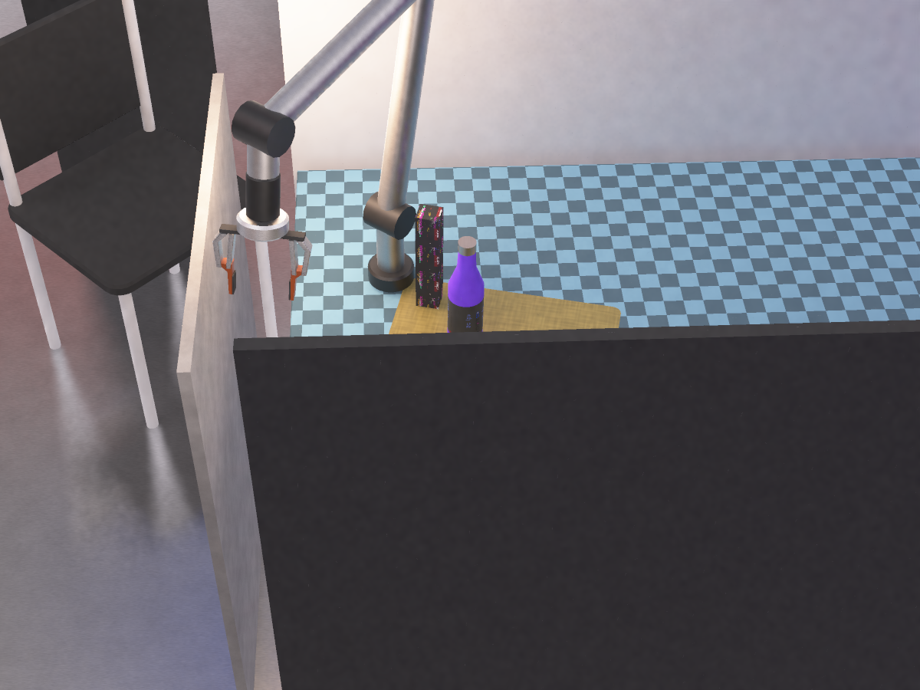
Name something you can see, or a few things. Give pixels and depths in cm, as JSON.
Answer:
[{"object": "box", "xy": [428, 255], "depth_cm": 236.3}]

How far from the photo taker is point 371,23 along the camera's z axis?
208.1 cm

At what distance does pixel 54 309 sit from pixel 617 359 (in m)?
2.243

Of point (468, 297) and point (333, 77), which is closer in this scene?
point (333, 77)

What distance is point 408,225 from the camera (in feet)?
7.866

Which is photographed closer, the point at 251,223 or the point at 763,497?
the point at 763,497

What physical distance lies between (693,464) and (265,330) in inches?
71.73

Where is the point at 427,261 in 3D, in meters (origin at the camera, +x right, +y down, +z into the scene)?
(-0.056, -0.143, 2.373)

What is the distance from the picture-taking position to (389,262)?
8.023 feet

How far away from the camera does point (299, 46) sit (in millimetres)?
2542

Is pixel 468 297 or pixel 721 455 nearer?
pixel 721 455

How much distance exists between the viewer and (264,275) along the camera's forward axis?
10.825 ft

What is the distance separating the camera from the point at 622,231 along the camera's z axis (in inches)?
102.62

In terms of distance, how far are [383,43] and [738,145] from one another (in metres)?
0.743

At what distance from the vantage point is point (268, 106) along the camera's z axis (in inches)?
79.14

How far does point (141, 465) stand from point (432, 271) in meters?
1.128

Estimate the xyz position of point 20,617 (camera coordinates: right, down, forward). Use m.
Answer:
(-0.918, 0.569, 2.898)

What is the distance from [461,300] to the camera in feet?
7.482
